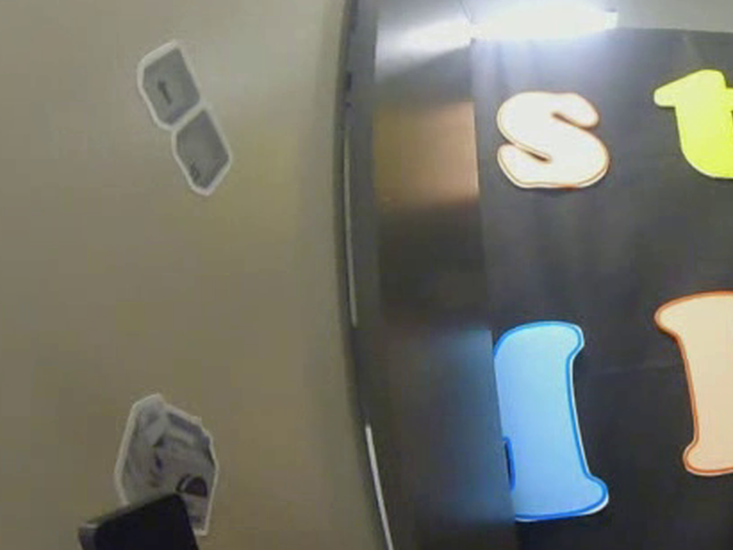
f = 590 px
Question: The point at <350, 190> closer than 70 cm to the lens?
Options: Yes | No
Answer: Yes

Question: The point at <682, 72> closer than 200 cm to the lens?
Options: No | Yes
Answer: Yes

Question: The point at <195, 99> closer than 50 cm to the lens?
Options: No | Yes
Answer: Yes

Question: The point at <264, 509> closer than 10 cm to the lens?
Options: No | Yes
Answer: No

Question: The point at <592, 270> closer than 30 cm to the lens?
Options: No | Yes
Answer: No

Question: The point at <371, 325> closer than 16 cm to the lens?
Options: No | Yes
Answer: No

